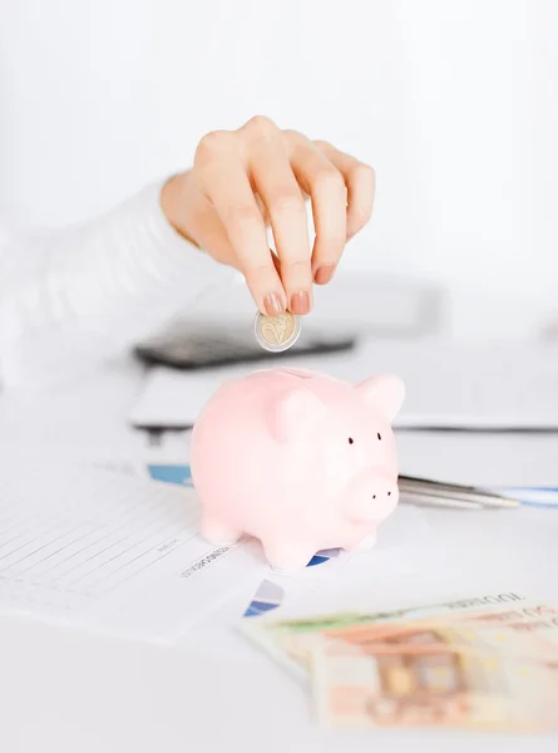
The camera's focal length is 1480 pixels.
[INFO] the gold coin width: 2.6 cm
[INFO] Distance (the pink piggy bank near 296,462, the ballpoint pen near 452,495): 15.3 cm
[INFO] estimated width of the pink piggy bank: 10.2 cm
